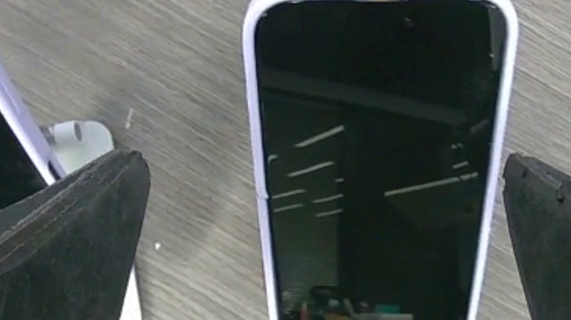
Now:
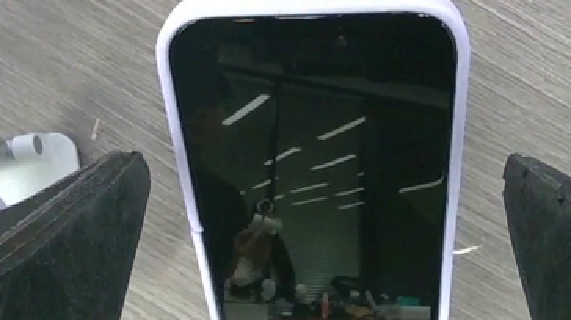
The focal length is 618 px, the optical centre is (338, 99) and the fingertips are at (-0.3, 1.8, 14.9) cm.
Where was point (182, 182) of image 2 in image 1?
[255, 155]
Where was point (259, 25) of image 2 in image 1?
[338, 8]
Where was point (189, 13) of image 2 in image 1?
out of view
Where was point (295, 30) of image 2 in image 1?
[368, 13]
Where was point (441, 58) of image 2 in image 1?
[493, 41]
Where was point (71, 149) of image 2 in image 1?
[107, 137]
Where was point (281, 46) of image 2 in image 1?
[353, 29]
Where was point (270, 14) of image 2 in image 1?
out of view
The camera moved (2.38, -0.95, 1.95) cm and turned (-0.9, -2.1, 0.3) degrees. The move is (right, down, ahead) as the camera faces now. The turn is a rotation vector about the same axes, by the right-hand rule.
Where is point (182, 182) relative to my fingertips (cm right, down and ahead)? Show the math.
Same point in image 1: (255, 155)
Lens distortion: small
With the camera's turn undone = (255, 155) rotated by (0.9, 2.1, -0.3) degrees = (278, 145)
Parallax in x = 278 - 182 = 96 px
Pixels from centre = 278 - 338 = -60 px
Depth = (focal length · move right - pixels from centre · move ahead) / parallax = (618 · 2.38 - (-60) · 1.95) / 96 = (1470.84 - (-117)) / 96 = 1587.84 / 96 = 16.5 cm
Right of the camera = (x - centre x) · depth / focal length = (182 - 338) · 16.5 / 618 = -4.2 cm
Down from the camera = (y - centre y) · depth / focal length = (182 - 99) · 16.5 / 618 = 2.2 cm
From the fingertips = (right, down, depth) - fingertips = (-4.2, 2.2, 16.5) - (-0.3, 1.8, 14.9) = (-3.9, 0.4, 1.6) cm
Between the fingers? maybe
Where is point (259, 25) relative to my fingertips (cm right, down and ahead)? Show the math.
Same point in image 1: (338, 8)
Lens distortion: small
With the camera's turn undone = (338, 8) rotated by (0.9, 2.1, -0.3) degrees = (360, -2)
Parallax in x = 360 - 259 = 101 px
Pixels from centre = 360 - 338 = 22 px
Depth = (focal length · move right - pixels from centre · move ahead) / parallax = (618 · 2.38 - 22 · 1.95) / 101 = (1470.84 - 42.9) / 101 = 1427.94 / 101 = 14.1 cm
Right of the camera = (x - centre x) · depth / focal length = (259 - 338) · 14.1 / 618 = -1.8 cm
Down from the camera = (y - centre y) · depth / focal length = (25 - 99) · 14.1 / 618 = -1.7 cm
From the fingertips = (right, down, depth) - fingertips = (-1.8, -1.7, 14.1) - (-0.3, 1.8, 14.9) = (-1.5, -3.5, -0.8) cm
Between the fingers? no
